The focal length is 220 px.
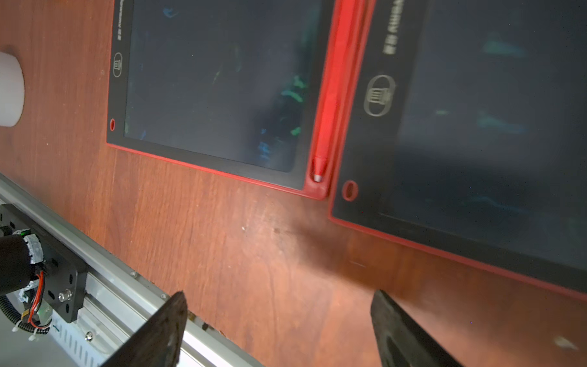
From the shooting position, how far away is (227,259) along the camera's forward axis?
165mm

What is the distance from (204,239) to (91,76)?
20.6 centimetres

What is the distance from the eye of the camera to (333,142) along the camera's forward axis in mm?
133

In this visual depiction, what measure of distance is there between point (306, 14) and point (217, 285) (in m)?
0.188

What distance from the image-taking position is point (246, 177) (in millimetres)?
153

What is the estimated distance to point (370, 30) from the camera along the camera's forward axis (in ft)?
0.405

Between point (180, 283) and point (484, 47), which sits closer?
point (484, 47)

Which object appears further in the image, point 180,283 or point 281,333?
point 180,283

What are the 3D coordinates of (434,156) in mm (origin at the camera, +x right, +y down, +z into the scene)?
(73, -13, 118)

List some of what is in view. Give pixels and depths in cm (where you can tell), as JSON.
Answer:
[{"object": "tape roll", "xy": [0, 87]}, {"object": "red stylus", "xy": [333, 93], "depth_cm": 13.1}, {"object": "metal rail", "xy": [115, 292], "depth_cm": 21.7}]

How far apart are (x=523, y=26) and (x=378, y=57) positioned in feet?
0.198

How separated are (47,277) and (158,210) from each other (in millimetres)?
195

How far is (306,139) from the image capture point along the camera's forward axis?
0.453 ft

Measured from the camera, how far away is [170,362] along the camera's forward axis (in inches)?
3.18

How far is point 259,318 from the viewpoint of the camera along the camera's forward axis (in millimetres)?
158

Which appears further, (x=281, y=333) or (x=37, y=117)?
(x=37, y=117)

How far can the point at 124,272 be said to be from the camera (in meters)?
0.210

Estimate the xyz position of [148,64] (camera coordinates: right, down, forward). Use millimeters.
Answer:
(-124, -95, 179)
